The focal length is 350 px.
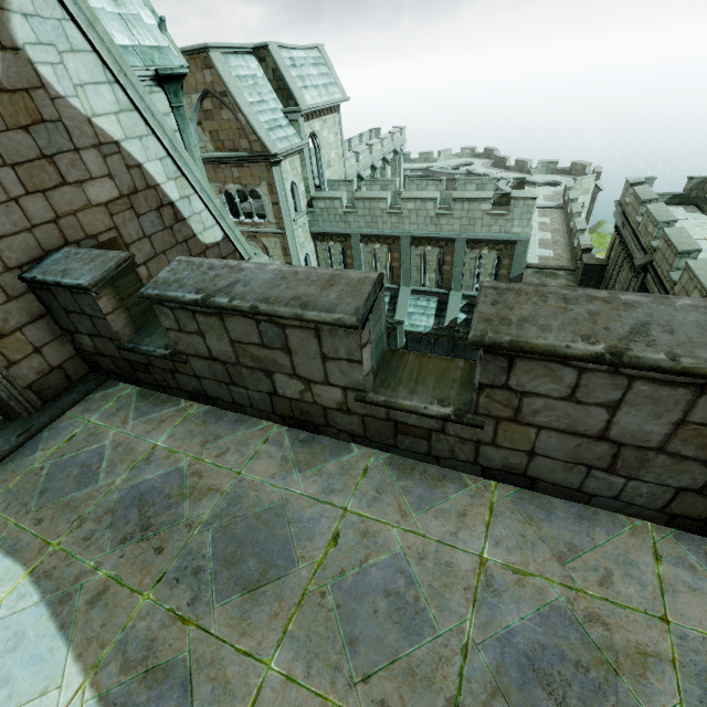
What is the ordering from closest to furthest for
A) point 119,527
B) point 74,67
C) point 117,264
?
point 119,527, point 117,264, point 74,67

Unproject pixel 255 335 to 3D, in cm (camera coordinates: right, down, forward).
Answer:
(-92, -17, 333)

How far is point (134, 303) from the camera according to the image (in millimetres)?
4410

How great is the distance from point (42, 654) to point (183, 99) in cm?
2274

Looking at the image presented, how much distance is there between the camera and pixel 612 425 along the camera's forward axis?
2488mm

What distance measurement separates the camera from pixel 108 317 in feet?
13.7

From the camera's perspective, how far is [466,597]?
8.64 feet

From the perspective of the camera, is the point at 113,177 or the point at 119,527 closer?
the point at 119,527

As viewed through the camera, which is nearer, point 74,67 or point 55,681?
point 55,681

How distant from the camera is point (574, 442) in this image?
2.71 metres

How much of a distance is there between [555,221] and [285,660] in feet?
123

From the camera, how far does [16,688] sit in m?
2.47

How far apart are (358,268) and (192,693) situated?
74.0ft

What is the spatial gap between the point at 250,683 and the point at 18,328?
15.5ft

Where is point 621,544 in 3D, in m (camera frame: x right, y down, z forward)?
(2.13, 1.52, 2.81)

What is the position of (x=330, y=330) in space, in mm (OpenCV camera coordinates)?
(-189, -189, 2945)

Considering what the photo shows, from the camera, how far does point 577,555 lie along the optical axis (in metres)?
2.78

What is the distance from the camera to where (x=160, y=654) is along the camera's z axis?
8.34ft

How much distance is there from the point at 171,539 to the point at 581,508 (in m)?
3.64

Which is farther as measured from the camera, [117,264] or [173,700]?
[117,264]

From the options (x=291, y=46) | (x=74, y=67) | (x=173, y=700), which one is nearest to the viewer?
(x=173, y=700)

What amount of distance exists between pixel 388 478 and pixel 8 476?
13.9 feet

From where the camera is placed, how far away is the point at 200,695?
2.35 metres
